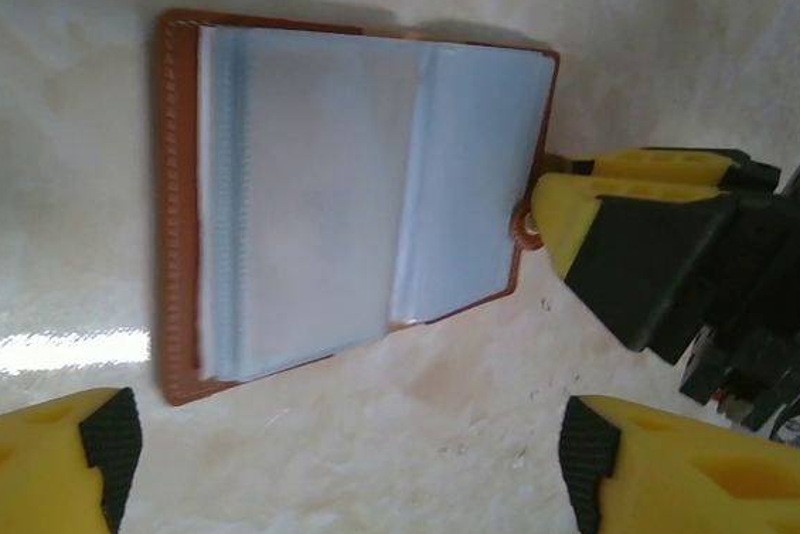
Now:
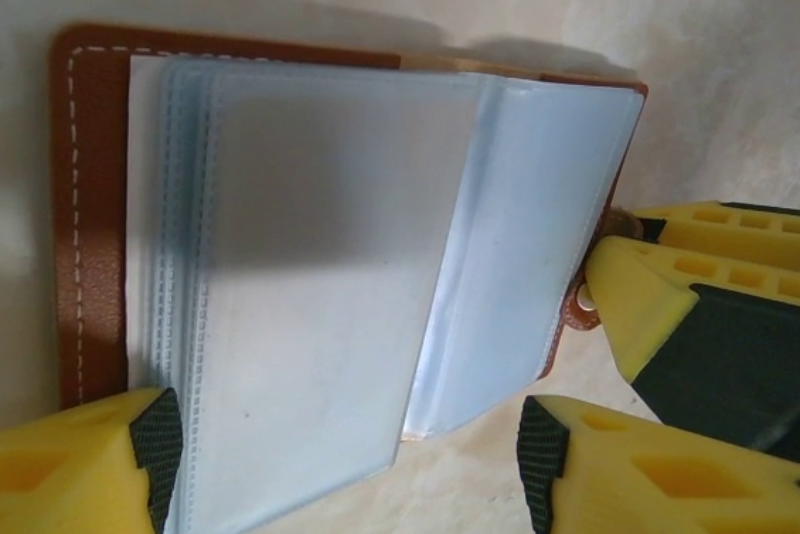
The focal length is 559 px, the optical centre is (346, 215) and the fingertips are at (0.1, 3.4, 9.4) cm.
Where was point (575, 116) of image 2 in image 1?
[497, 73]
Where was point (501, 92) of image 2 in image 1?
[436, 53]
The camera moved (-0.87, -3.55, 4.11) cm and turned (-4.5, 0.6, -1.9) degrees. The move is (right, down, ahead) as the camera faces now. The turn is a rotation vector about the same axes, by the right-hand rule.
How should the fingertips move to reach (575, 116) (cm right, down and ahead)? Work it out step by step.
Match in image 1: (497, 73)
Lens distortion: small
With the camera's turn undone = (497, 73) rotated by (4.5, -0.6, 1.9) degrees = (500, 31)
Disparity in y = 31 - 116 = -85 px
Pixels from centre = 31 - 215 = -184 px
Depth = (focal length * move down - pixels from centre * move ahead) / disparity = (559 * (-3.55) - (-184) * 4.11) / (-85) = (-1984.45 - (-756.24)) / (-85) = -1228.21 / (-85) = 14.4 cm
Right of the camera = (x - centre x) * depth / focal length = (575 - 346) * 14.4 / 559 = 5.9 cm
Down from the camera = (y - centre y) * depth / focal length = (116 - 215) * 14.4 / 559 = -2.6 cm
From the fingertips = (right, down, depth) - fingertips = (5.9, -2.6, 14.4) - (0.1, 3.4, 9.4) = (5.8, -6.0, 5.0) cm
Between the fingers? no
